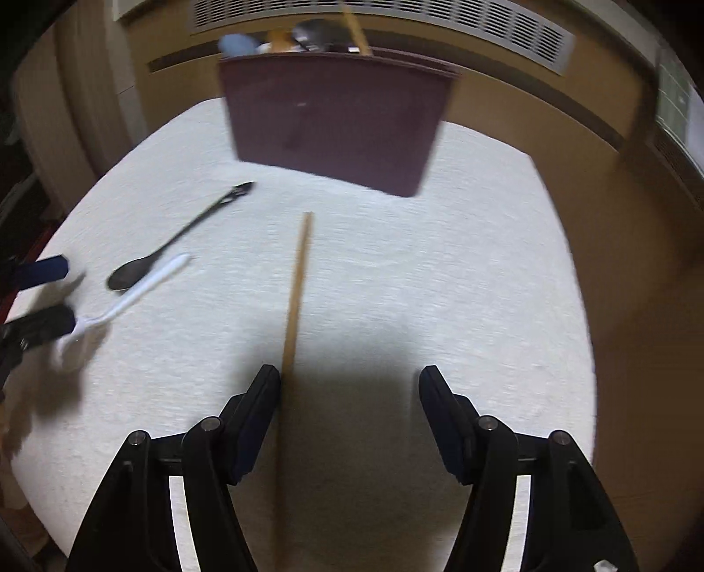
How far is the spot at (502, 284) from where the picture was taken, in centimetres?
16.9 cm
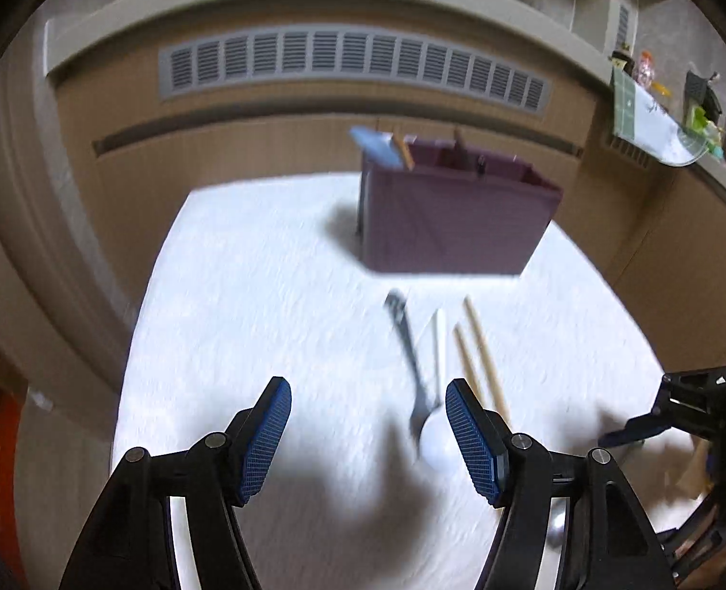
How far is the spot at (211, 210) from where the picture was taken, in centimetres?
32.3 cm
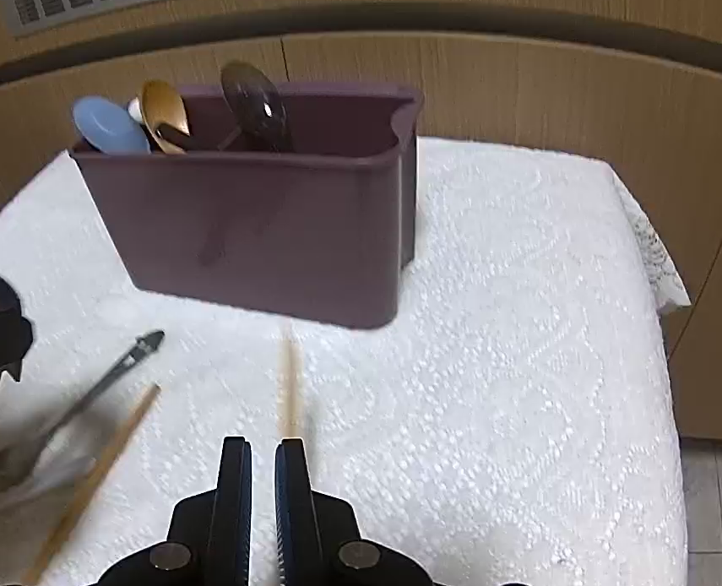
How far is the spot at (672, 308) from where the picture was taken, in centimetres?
42.9 cm
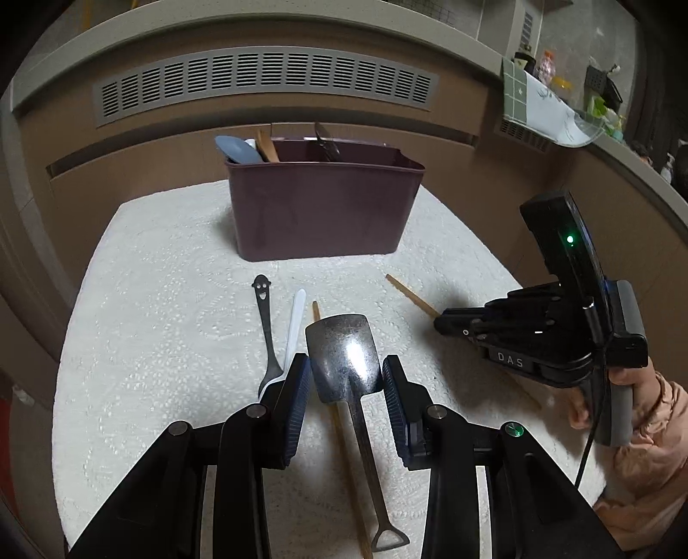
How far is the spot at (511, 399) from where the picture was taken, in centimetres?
18.6 cm
